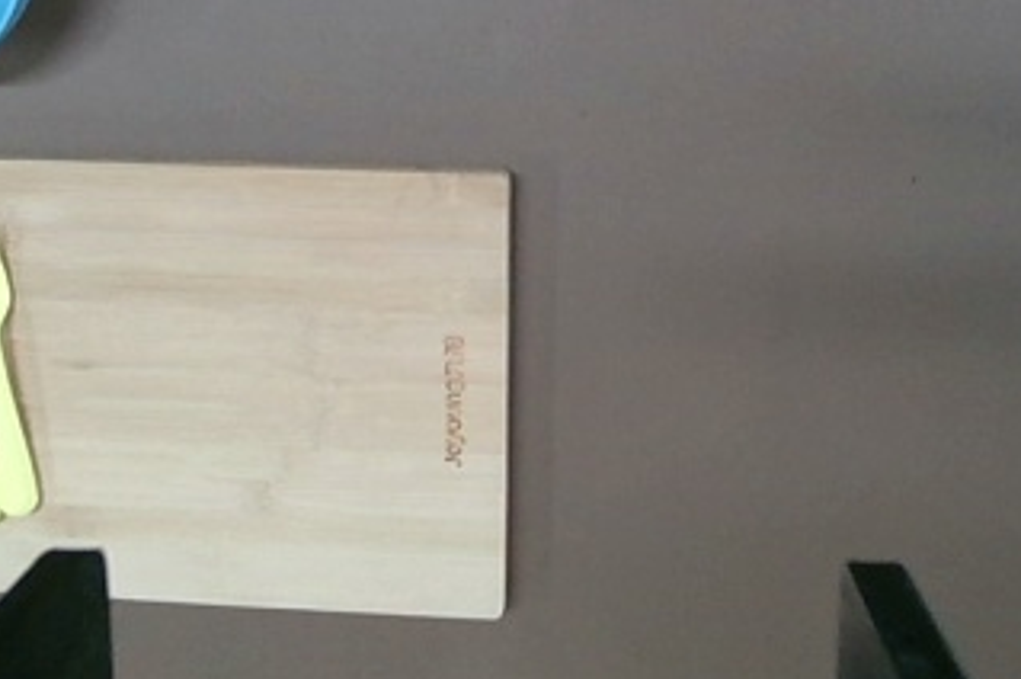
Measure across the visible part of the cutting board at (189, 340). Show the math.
Real size ≈ 23.8 cm
Endpoints: (183, 600), (194, 164)
Apparent size = √((194 − 183)² + (600 − 164)²) = 436 px
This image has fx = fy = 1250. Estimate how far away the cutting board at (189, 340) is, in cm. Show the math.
Depth = focal length × real size ÷ apparent size = 1250 × 23.8 ÷ 436 = 68.2 cm
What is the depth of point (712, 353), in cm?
63.9
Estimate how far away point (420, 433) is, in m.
0.64
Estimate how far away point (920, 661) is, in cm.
12.4
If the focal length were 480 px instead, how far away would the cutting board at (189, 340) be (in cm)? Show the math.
Depth = focal length × real size ÷ apparent size = 480 × 23.8 ÷ 436 = 26.2 cm
